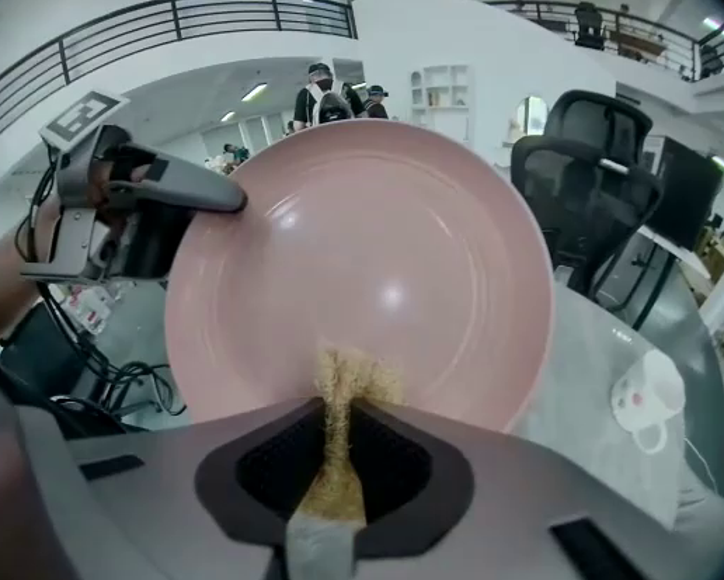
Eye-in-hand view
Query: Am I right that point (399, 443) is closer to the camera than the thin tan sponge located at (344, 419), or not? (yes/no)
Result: yes
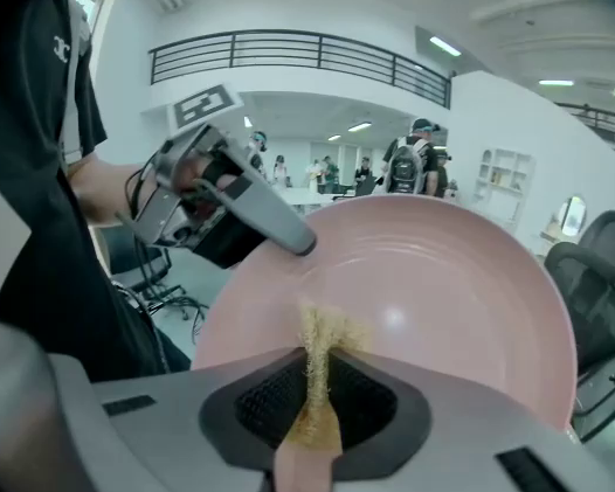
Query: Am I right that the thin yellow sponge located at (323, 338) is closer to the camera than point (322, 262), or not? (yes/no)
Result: yes
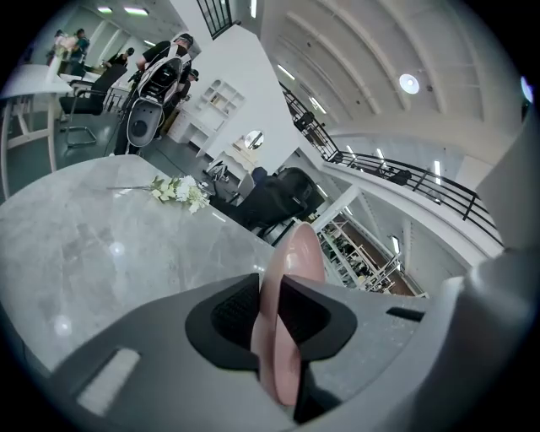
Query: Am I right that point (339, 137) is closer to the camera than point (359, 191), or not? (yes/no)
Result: no
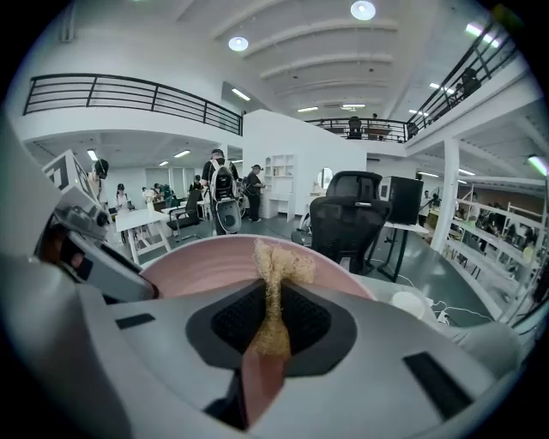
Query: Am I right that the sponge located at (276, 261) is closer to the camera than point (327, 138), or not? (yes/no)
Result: yes
